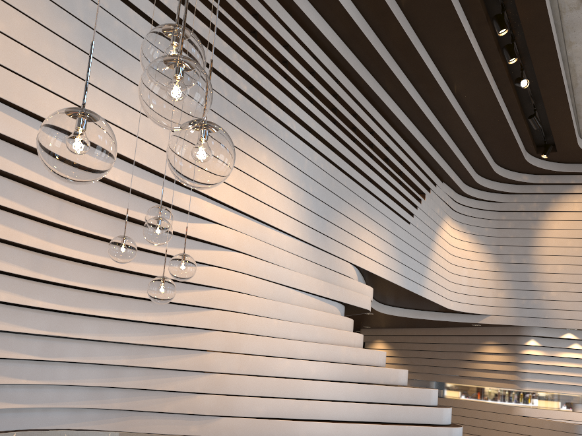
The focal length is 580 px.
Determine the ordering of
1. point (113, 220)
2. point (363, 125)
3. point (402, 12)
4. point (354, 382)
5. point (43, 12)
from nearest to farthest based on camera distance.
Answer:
point (43, 12) < point (113, 220) < point (354, 382) < point (402, 12) < point (363, 125)

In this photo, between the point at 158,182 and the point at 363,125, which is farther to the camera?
the point at 363,125

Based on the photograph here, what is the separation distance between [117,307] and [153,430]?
1100 mm

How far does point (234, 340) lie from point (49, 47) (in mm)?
2684

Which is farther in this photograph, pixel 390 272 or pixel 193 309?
pixel 390 272

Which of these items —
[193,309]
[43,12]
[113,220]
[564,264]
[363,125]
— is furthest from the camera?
[564,264]

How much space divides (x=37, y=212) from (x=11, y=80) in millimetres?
800

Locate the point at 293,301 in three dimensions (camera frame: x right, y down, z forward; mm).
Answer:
(24, 856, 5939)

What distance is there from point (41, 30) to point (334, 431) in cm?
390

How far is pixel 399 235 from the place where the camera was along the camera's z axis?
349 inches

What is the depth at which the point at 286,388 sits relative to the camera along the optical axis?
514 cm

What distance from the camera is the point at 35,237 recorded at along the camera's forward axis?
147 inches

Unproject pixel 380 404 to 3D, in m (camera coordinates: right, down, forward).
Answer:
(0.87, 1.82, 5.54)

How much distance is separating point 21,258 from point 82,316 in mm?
780

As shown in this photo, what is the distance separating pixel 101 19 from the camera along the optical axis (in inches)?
156

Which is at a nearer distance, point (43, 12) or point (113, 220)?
point (43, 12)

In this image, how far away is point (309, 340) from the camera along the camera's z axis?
227 inches

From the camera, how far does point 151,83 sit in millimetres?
1302

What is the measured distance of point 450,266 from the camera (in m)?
11.3

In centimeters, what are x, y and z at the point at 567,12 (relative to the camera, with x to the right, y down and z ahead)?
(342, -252, 750)

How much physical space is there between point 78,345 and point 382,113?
5688 millimetres

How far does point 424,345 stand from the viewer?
45.8 ft

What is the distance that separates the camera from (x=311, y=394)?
5.26 meters
